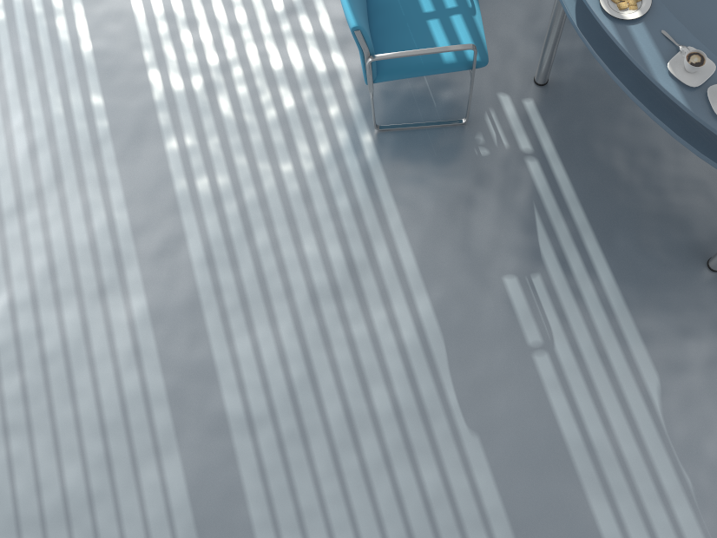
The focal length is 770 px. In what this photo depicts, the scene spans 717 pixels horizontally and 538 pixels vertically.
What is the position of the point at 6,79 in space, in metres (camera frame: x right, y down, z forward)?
(-1.58, -0.85, 3.48)

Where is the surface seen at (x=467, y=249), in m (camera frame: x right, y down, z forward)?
(0.44, -0.08, 3.07)

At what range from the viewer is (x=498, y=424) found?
284 cm

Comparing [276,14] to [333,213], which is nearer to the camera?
[333,213]

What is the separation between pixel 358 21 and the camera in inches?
103

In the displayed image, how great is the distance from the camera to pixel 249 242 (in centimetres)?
314

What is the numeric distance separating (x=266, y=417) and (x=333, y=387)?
275 mm

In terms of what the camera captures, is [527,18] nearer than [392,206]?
No

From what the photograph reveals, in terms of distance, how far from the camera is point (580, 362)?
2.89 meters

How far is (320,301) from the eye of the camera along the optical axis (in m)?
3.04

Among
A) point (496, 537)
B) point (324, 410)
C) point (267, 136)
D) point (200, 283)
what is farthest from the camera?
point (267, 136)

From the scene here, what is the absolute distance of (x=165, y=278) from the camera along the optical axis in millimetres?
3110

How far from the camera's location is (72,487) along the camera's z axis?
2.87 m

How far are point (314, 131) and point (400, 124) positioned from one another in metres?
0.37

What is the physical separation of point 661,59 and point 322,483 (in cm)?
183

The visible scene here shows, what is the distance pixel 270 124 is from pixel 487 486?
1.72 m

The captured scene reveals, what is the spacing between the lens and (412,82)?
334cm

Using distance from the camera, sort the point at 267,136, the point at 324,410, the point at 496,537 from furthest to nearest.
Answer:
the point at 267,136 > the point at 324,410 > the point at 496,537

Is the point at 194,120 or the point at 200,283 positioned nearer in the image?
the point at 200,283

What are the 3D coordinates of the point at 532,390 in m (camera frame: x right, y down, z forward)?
(0.65, 0.45, 2.87)

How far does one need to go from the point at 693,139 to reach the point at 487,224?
95 cm

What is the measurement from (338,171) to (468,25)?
0.79 metres

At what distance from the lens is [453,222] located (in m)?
3.11
